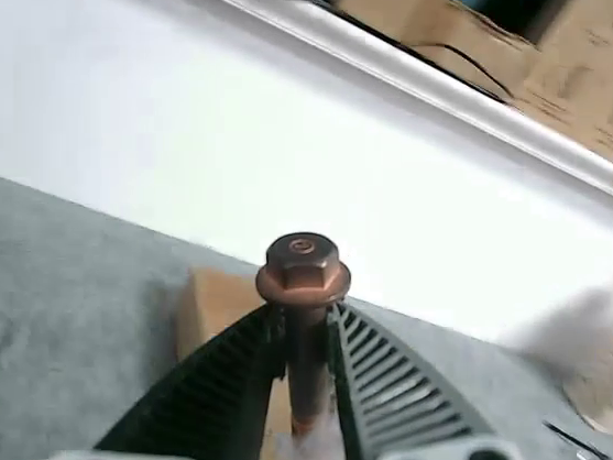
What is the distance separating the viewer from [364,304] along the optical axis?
0.586 m

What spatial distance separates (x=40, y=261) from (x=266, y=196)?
216mm

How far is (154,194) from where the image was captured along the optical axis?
1.658ft

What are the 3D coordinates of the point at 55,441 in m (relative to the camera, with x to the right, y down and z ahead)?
(-0.145, 0.122, 0.287)

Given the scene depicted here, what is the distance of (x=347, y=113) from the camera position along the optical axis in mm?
484

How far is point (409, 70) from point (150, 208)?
0.287m

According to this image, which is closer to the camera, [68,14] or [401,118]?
[68,14]

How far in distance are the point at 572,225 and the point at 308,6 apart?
1.280 feet

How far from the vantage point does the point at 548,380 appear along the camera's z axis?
642mm

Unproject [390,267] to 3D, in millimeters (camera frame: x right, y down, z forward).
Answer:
(98, 44, 575)

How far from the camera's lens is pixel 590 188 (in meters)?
0.551

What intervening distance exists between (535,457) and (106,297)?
0.432 m

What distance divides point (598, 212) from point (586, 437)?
0.848 feet

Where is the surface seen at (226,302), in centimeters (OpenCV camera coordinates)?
(-7.1, 6.4, 43.6)

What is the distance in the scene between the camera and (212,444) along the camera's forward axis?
0.282 ft

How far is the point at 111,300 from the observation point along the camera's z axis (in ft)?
1.323

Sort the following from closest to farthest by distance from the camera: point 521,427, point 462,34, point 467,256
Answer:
1. point 462,34
2. point 521,427
3. point 467,256

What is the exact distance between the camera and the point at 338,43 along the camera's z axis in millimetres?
429

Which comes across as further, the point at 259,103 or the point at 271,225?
the point at 271,225

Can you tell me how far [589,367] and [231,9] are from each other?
0.593 meters

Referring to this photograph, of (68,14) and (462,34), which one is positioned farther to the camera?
(462,34)

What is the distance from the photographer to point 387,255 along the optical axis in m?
0.567

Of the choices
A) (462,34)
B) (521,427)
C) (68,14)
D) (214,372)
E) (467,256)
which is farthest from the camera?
(467,256)
